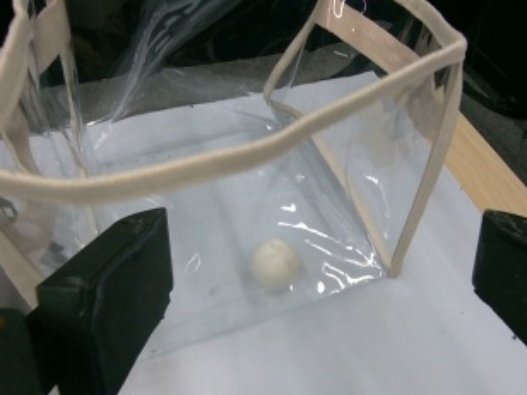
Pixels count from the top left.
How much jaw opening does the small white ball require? 4.3cm
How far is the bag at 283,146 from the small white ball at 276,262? 21.0cm
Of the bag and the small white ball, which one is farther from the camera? The small white ball
